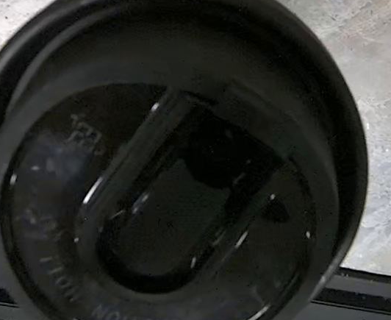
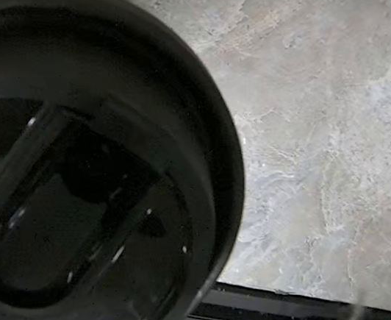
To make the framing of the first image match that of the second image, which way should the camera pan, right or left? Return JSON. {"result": "right"}
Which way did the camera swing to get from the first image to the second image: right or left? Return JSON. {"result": "right"}
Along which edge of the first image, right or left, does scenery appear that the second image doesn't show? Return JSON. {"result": "left"}
